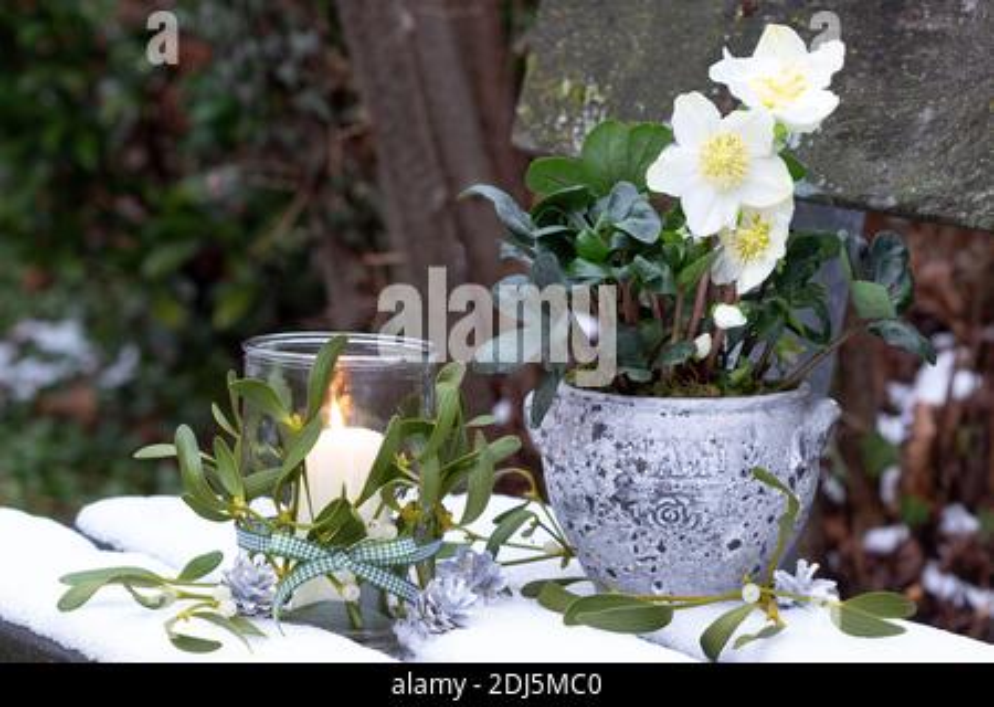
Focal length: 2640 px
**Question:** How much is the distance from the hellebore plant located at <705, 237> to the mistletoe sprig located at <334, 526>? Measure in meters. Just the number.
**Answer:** 0.27

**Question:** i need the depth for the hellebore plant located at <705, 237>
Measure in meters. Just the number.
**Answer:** 1.48

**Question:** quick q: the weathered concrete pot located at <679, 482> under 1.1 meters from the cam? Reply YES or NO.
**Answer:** NO

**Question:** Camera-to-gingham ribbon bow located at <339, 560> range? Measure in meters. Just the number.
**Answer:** 1.50

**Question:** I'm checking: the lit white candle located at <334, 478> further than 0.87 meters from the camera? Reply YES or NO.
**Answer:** YES

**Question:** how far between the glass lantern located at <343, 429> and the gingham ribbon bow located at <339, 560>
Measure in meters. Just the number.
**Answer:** 0.08

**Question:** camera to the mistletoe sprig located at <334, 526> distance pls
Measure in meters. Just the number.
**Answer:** 1.50

